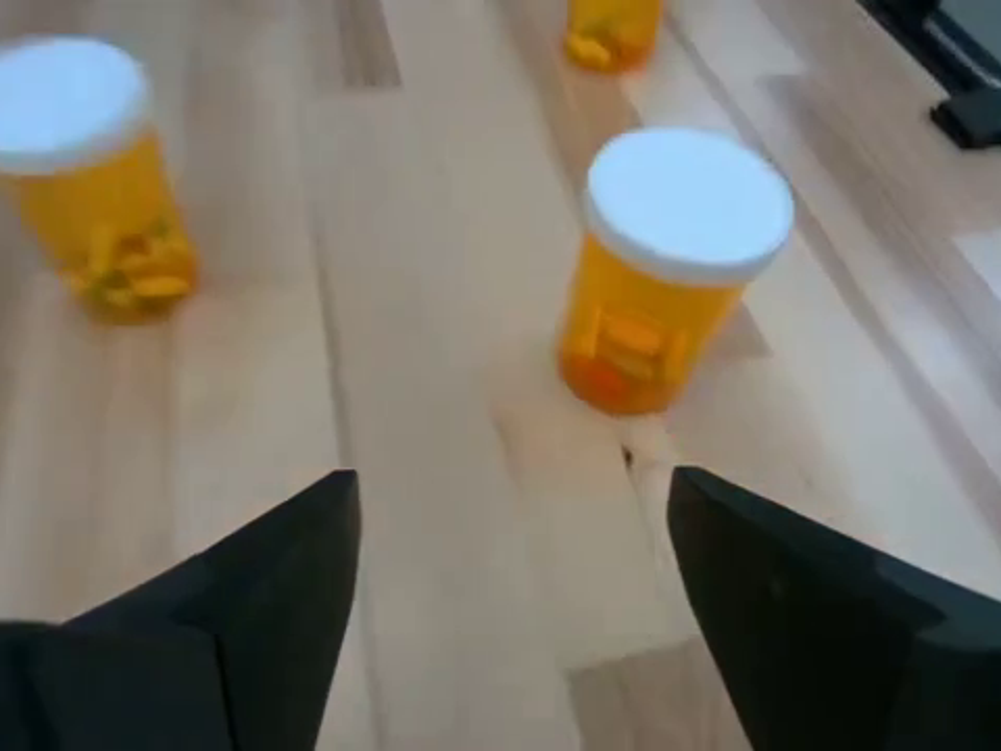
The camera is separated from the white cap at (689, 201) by 14.9 centimetres.
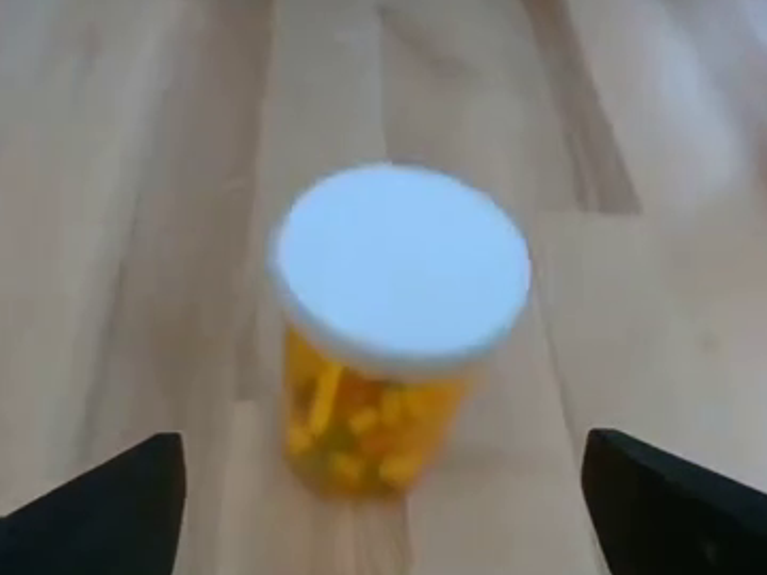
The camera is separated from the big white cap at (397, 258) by 12.1 centimetres.
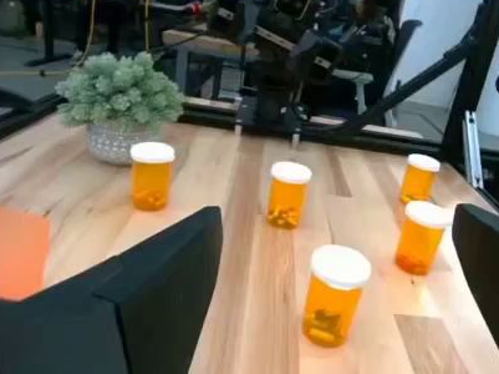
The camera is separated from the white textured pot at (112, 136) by 50.4 centimetres.
